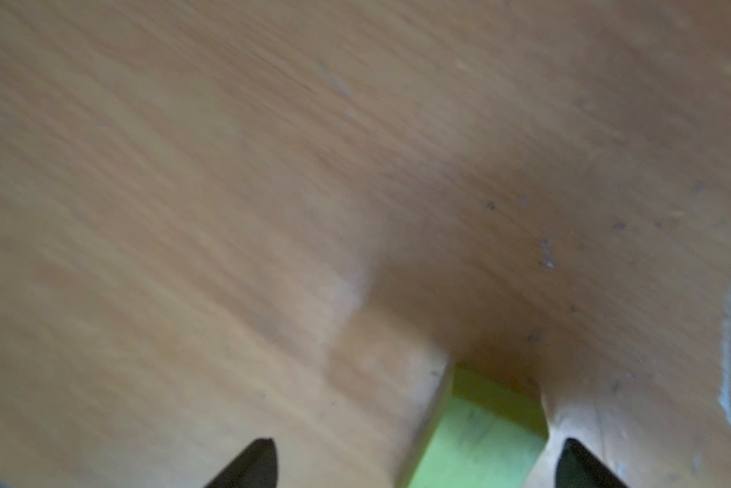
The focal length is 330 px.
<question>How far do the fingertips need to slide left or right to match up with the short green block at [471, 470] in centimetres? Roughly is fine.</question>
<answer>Right by 2cm.</answer>
